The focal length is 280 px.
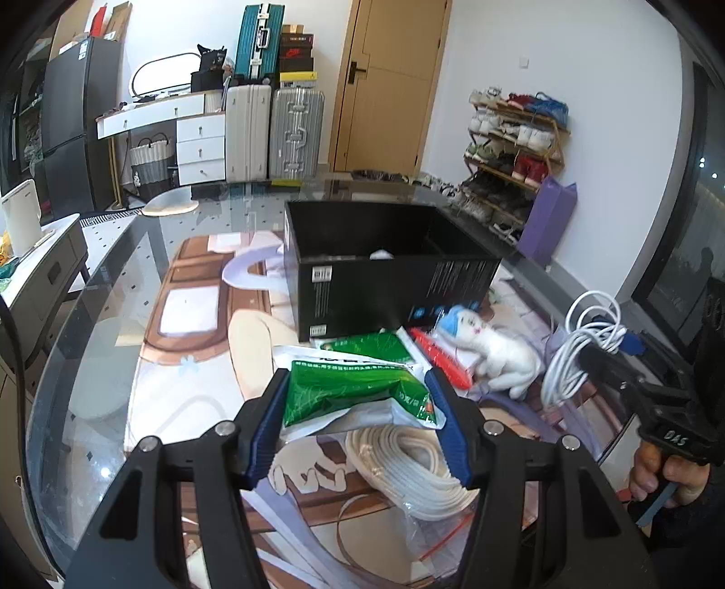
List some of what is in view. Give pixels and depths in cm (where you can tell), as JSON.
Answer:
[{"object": "clear bag", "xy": [408, 467]}, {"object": "red packet", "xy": [444, 358], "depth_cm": 20.1}, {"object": "printed mat", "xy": [190, 363], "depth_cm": 17.6}, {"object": "white kettle", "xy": [22, 218]}, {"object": "open black box", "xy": [381, 267], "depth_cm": 18.8}]

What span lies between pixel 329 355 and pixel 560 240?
1.735 meters

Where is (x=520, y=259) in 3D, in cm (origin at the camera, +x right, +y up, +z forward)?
(27.9, 7.2, 42.5)

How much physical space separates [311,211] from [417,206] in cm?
11.8

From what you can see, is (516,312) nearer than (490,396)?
No

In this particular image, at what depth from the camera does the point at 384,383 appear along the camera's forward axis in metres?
0.112

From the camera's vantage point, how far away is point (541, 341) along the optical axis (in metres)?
0.257

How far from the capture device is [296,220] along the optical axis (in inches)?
10.27

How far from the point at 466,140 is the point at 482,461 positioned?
7.880 ft

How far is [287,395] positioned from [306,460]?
7.1 centimetres

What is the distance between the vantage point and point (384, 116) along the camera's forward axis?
2067 mm

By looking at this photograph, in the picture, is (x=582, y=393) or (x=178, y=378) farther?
(x=582, y=393)

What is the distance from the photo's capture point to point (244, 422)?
0.251 ft

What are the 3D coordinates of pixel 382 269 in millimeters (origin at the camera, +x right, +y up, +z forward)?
(15, 21, 189)

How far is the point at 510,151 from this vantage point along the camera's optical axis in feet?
4.541

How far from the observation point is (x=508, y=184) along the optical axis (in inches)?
60.16

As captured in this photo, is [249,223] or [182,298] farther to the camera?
[249,223]

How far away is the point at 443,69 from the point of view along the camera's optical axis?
5.893ft
